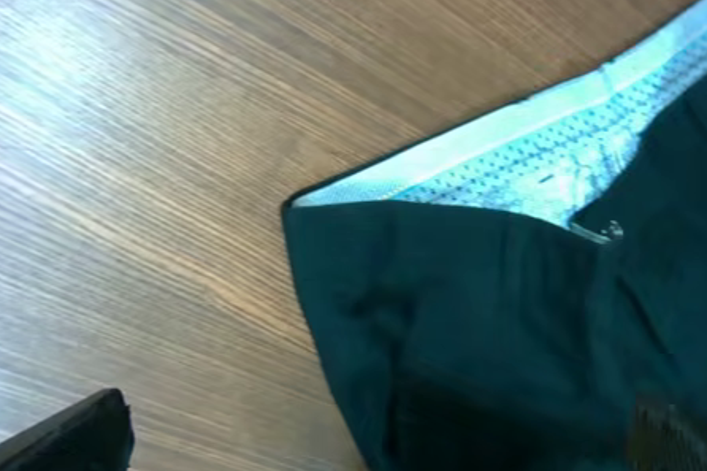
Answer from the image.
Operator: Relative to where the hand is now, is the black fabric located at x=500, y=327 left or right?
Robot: Relative to my fingers, the black fabric located at x=500, y=327 is on my right.
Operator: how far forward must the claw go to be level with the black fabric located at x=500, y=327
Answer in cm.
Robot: The black fabric located at x=500, y=327 lies ahead of the gripper tips, along the gripper axis, by 18.1 cm.
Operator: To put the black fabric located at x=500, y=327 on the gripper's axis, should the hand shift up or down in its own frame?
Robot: For pointing at the black fabric located at x=500, y=327, the required vertical shift in gripper coordinates is down.
